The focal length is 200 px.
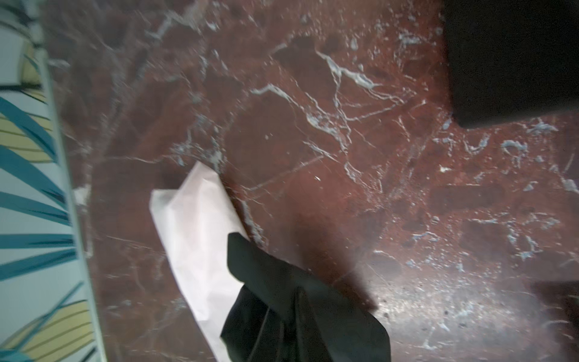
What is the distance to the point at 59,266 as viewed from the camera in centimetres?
28.8

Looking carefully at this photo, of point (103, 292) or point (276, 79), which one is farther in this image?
point (103, 292)

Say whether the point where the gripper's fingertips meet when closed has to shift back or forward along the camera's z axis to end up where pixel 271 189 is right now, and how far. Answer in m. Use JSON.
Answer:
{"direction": "forward", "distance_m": 0.098}

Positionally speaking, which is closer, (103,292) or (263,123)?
(263,123)

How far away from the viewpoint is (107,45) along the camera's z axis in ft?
0.71

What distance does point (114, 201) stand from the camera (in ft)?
0.76

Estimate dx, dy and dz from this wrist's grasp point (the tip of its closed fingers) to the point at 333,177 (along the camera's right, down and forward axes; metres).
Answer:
(0.040, -0.053, 0.086)

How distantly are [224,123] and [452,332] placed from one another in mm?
268

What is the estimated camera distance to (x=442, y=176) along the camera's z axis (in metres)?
0.16

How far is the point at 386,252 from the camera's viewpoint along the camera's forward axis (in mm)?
177

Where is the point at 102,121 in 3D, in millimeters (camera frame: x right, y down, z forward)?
(-209, -61, 226)

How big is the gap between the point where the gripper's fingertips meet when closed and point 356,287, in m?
0.12

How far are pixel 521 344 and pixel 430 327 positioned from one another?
6.6 centimetres

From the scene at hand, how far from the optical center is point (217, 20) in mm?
190

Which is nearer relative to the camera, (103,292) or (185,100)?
(185,100)

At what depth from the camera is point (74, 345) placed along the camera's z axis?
29.1 cm

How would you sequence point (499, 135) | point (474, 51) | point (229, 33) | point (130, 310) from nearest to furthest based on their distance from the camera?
point (474, 51)
point (499, 135)
point (229, 33)
point (130, 310)

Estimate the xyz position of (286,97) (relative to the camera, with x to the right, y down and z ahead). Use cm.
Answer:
(-0.2, -7.0, 18.3)

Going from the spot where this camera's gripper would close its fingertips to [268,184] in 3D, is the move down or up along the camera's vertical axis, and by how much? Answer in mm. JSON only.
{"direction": "up", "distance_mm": 47}

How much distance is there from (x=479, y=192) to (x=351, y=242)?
106mm

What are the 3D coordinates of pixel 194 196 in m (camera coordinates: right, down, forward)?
(-0.083, 0.013, 0.179)

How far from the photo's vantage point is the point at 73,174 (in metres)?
0.24

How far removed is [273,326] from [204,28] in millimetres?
234

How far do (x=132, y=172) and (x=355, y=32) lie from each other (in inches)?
10.14

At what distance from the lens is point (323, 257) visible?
0.19 metres

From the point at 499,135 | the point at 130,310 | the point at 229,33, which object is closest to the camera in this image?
the point at 499,135

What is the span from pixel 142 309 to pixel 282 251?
18.7 centimetres
